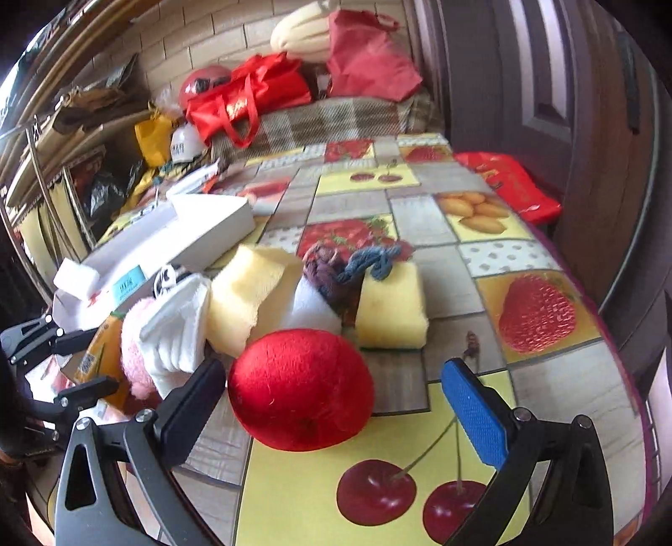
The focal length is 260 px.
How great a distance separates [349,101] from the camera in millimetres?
592

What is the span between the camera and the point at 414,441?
11.6cm

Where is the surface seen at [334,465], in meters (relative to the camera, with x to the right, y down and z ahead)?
(0.001, 0.096, 0.113)

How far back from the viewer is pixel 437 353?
15.3 centimetres

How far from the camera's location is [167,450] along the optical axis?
0.05 metres

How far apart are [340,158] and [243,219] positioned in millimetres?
290

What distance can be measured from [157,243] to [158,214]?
3.48 inches

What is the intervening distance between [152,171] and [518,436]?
122.8cm

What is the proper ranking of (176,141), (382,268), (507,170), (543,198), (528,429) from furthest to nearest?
(176,141) → (507,170) → (543,198) → (382,268) → (528,429)

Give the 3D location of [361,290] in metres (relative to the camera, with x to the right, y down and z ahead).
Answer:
(0.020, 0.004, 0.184)

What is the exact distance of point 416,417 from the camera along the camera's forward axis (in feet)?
0.41

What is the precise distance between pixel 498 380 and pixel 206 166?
24.86 inches

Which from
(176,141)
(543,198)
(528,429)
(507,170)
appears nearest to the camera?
(528,429)

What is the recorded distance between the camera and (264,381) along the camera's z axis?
0.310 feet

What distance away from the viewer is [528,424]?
5.4 cm

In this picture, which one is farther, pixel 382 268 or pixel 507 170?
pixel 507 170

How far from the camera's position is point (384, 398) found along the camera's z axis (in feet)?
0.46

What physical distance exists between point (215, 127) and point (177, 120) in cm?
34.8

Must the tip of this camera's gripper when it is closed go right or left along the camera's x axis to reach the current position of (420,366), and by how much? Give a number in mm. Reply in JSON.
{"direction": "right", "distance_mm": 53}

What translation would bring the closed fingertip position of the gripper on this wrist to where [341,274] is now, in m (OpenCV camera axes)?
(0.005, -0.043, 0.053)

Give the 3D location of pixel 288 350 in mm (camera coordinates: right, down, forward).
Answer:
(-18, 26, 100)

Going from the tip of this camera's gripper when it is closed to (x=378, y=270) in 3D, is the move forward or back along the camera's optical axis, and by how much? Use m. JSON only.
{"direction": "forward", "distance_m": 0.040}

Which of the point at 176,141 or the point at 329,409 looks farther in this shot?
the point at 176,141

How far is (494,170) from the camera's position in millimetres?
550

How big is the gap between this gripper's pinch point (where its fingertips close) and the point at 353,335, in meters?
0.05

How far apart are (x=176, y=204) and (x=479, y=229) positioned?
19.18 inches

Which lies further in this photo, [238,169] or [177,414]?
[238,169]
